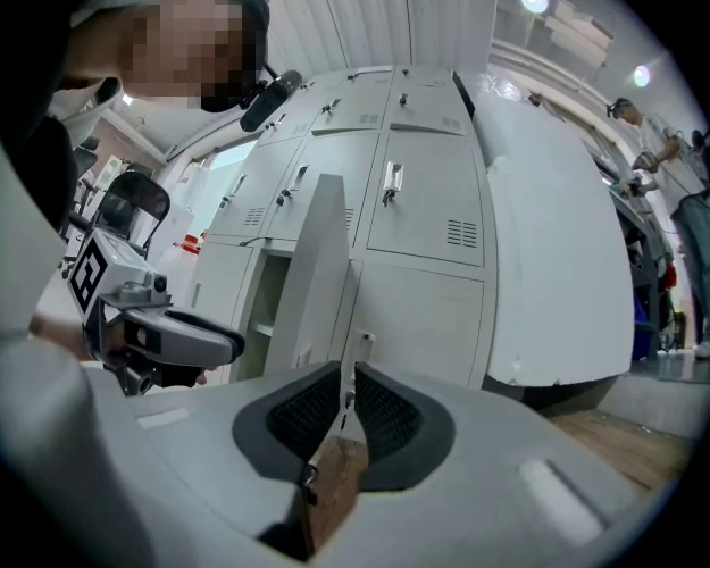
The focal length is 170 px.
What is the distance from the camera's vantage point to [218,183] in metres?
1.770

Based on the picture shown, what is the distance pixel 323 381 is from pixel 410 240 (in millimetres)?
338

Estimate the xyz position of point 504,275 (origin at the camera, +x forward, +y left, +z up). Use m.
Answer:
(0.295, -0.314, 0.016)

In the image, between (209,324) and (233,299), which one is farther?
(233,299)

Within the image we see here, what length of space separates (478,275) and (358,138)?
533 millimetres

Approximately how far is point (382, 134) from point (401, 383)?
0.637 m

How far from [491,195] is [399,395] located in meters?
0.498

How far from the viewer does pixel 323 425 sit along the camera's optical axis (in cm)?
7.8

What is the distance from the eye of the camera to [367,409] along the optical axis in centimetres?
9.6

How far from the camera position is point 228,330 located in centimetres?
14.6

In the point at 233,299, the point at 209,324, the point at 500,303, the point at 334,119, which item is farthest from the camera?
the point at 334,119

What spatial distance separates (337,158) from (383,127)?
199 mm

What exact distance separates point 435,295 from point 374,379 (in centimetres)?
28.0

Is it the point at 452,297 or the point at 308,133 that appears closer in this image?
the point at 452,297

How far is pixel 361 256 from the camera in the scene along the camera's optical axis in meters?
0.369

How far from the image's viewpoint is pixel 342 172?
0.431 metres

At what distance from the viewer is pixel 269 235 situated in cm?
43.5

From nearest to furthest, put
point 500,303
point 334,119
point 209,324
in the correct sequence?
point 209,324 < point 500,303 < point 334,119

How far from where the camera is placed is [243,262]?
435 millimetres

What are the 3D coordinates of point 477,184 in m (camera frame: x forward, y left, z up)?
(0.348, -0.316, 0.252)

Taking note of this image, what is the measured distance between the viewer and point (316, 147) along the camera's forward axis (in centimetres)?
47.9

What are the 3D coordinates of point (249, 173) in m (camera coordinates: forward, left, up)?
(0.526, 0.406, 0.426)

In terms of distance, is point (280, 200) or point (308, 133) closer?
point (280, 200)
